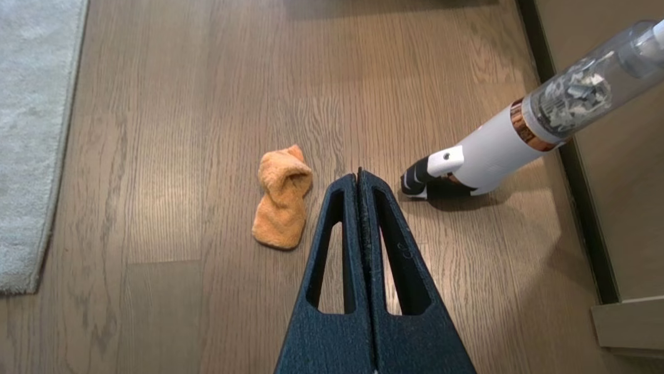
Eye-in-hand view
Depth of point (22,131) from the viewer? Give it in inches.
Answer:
About 29.3 inches from the camera.
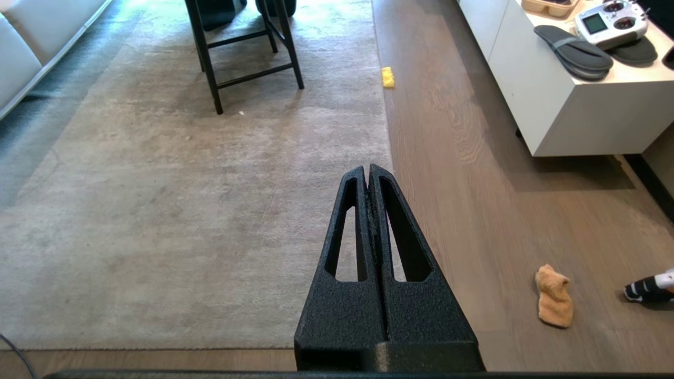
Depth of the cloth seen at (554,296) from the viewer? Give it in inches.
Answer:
About 37.2 inches from the camera.
